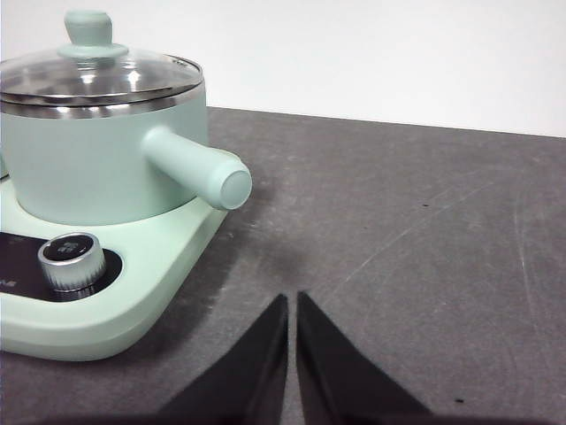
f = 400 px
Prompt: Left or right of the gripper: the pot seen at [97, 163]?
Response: left

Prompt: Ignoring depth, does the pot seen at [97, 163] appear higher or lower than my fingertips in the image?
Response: higher

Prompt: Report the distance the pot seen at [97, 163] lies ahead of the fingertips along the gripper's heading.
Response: 0.157 m

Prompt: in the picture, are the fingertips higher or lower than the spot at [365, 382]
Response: higher

